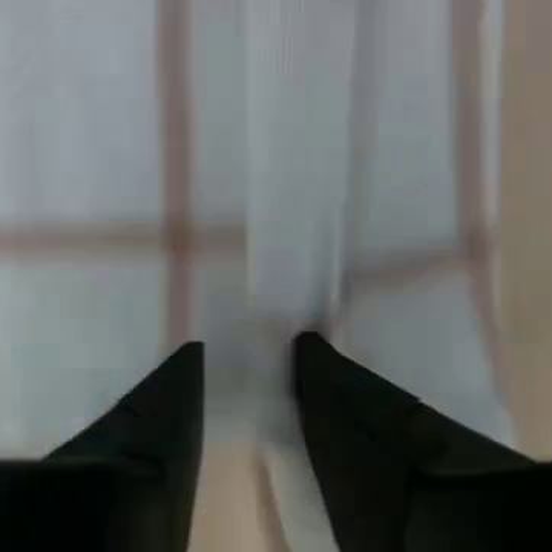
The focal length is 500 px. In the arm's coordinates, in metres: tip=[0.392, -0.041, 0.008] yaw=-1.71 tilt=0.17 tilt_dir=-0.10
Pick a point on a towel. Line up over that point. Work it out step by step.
Towel: pixel (252, 331)
Where the gripper would land: (253, 349)
Error right in the picture: about -0.001 m
Error up in the picture: about 0.005 m
Picture right, in the arm's axes = (cos(yaw), sin(yaw)) = (cos(-1.71), sin(-1.71)) = (-0.139, -0.990)
Picture up, in the arm's axes = (-sin(yaw), cos(yaw)) = (0.990, -0.139)
Move = error right * picture right + error up * picture up = -0.001 * (-0.139, -0.990) + 0.005 * (0.990, -0.139) = (0.005, 0.000) m
Goal = tip + move = (0.392, -0.041) + (0.005, 0.000) = (0.397, -0.041) m
Distance to move = sqrt(0.005^2 + 0.000^2) = 0.005 m
Lined up already (within 0.02 m)? 0.005 < 0.02, so yes
